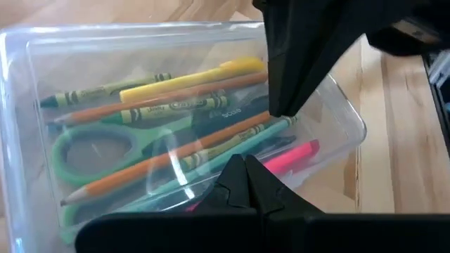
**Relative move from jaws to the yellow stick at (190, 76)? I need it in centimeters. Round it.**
left by 4 cm; up by 3 cm; forward by 12 cm

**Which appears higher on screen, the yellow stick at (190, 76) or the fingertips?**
the yellow stick at (190, 76)

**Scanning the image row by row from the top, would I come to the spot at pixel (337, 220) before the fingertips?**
no

